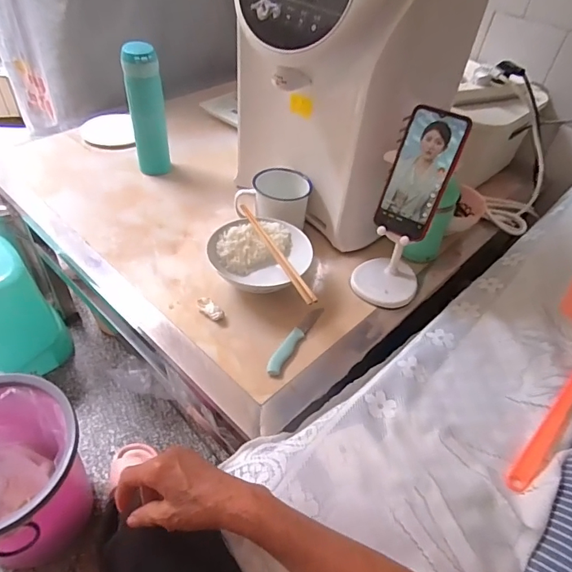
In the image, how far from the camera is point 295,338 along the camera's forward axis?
1.969 feet

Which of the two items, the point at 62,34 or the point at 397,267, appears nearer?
the point at 397,267

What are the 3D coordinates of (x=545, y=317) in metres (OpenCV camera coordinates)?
(0.384, 0.048, 0.659)

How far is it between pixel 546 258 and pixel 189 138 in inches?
29.07

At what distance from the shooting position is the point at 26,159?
92.1 centimetres

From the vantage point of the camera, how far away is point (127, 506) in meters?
0.43

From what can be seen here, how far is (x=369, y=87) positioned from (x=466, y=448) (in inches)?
17.84

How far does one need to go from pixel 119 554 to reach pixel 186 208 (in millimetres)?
558

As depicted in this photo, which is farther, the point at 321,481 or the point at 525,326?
the point at 525,326

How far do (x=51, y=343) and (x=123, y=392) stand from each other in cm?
23.4

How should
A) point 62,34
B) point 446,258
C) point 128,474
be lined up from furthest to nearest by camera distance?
point 62,34
point 446,258
point 128,474

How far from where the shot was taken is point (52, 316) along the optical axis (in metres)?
1.13

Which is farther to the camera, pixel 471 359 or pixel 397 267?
pixel 397 267

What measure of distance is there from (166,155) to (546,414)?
77.1 cm

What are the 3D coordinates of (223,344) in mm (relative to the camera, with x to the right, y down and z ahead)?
(-87, 81, 595)

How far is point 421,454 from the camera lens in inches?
18.58

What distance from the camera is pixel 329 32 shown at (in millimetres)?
537

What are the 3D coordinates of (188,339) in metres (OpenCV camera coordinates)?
(-0.134, 0.074, 0.594)

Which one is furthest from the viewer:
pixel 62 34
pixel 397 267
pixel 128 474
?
pixel 62 34

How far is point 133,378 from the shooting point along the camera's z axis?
1.03 meters

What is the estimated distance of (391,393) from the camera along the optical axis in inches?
20.96

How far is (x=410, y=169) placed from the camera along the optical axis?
0.59 meters

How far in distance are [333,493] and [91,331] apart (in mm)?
1029
